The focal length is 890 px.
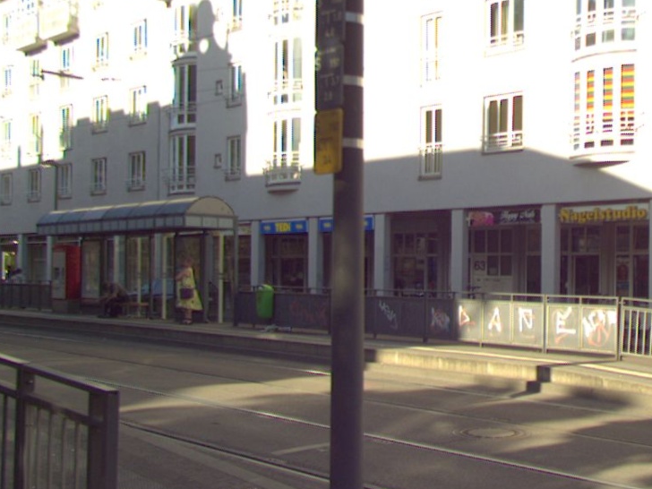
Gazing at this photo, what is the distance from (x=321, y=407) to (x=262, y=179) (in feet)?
76.0

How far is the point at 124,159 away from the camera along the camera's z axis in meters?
41.0

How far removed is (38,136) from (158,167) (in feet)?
38.2

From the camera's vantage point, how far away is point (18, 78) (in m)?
49.5

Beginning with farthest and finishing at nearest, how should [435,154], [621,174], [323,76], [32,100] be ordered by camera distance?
[32,100] → [435,154] → [621,174] → [323,76]

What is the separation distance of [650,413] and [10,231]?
44.3 meters

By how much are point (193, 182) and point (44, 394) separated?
27.5m

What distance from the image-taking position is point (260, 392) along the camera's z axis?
39.2 feet

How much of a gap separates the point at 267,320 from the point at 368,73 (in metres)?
17.4

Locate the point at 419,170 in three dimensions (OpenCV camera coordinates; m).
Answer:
(2.91, -2.19, 27.33)

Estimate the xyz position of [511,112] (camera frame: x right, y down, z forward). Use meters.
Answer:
(5.26, -3.64, 24.87)

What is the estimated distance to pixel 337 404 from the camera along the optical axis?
36.0 feet

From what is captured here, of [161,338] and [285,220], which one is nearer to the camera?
[161,338]

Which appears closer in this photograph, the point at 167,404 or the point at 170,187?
the point at 167,404

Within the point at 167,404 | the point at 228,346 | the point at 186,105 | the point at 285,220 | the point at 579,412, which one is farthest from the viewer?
the point at 186,105

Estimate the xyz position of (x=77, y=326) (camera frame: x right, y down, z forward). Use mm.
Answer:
(-5985, 1985, 23140)

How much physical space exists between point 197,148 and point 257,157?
399cm

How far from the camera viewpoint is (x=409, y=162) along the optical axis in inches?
1088

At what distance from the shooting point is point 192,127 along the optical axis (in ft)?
121

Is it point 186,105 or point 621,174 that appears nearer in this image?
point 621,174

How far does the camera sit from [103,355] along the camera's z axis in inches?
715

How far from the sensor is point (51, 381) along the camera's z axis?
44.8ft

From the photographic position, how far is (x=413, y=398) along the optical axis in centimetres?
1146
